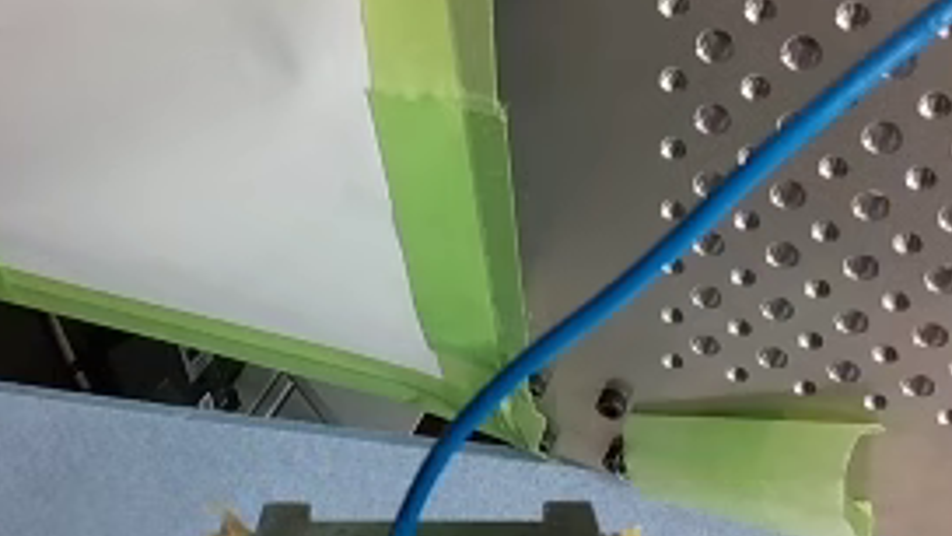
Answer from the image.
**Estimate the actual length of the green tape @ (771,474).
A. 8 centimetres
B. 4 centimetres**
A.

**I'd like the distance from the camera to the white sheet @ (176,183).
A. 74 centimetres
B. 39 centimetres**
B.

